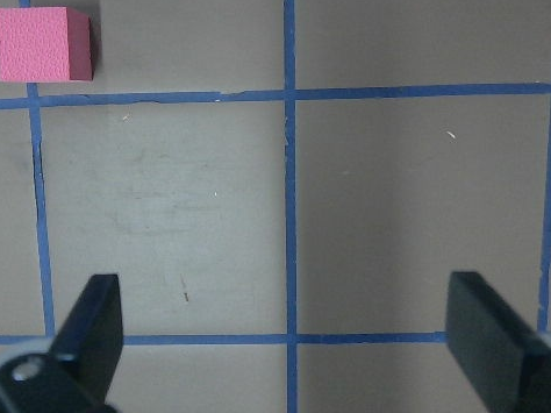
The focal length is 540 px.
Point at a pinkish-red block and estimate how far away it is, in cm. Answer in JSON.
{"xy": [43, 44], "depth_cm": 44.2}
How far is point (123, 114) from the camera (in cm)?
50.7
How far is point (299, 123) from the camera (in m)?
0.50
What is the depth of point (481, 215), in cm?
50.8
